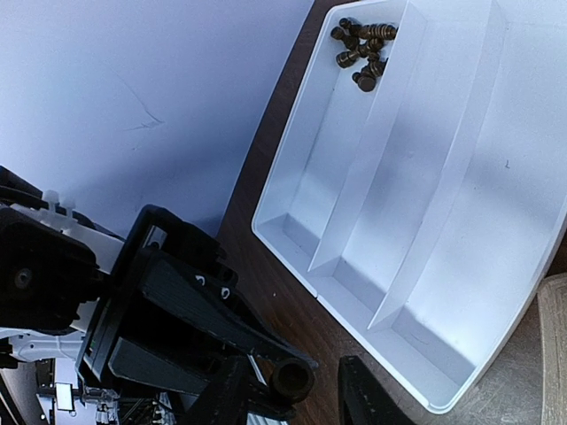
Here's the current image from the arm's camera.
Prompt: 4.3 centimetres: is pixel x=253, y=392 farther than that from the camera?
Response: yes

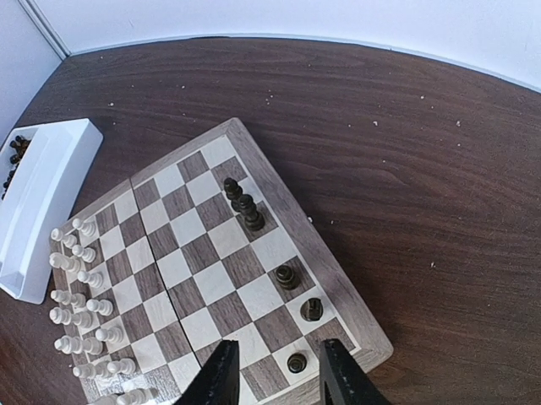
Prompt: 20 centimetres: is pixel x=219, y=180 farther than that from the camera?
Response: yes

